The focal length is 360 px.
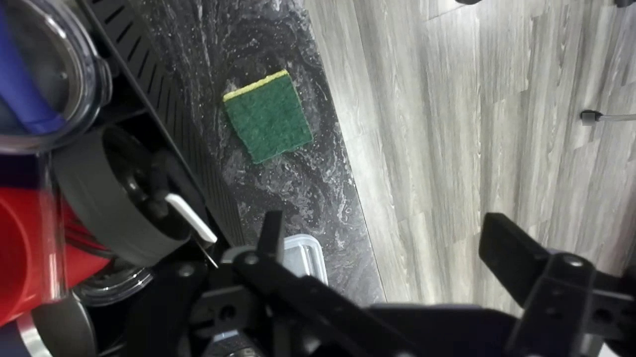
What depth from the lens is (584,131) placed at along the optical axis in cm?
188.0

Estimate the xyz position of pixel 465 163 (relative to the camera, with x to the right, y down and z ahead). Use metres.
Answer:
(0.707, -0.081, 1.751)

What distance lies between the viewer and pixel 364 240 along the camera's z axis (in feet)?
1.736

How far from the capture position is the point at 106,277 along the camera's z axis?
0.318 m

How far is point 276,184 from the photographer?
0.435m

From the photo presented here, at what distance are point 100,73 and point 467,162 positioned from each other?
176.8 centimetres

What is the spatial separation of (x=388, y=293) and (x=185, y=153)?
2.105 metres

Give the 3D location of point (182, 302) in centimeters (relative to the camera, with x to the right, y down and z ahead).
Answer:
(-3.4, 3.1, 9.3)

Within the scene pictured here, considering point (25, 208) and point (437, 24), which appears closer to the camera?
point (25, 208)

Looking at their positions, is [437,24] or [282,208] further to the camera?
[437,24]

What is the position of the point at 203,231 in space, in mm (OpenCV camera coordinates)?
(-64, 29, 206)

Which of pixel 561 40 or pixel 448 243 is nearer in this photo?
pixel 561 40

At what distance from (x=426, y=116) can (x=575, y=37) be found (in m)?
0.711

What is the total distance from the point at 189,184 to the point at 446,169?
5.462 feet

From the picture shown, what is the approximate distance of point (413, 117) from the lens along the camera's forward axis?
4.946 ft

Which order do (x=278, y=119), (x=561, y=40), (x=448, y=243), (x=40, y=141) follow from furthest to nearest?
(x=448, y=243), (x=561, y=40), (x=278, y=119), (x=40, y=141)

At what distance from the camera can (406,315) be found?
93 millimetres

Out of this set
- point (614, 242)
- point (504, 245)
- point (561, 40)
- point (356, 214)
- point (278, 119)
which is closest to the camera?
point (504, 245)

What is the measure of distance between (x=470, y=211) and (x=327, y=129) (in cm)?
176.9

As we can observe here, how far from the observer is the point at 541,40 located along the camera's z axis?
1.490m

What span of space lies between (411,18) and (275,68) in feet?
3.558

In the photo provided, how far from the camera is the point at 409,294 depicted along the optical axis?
7.294 ft

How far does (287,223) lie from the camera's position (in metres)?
0.473
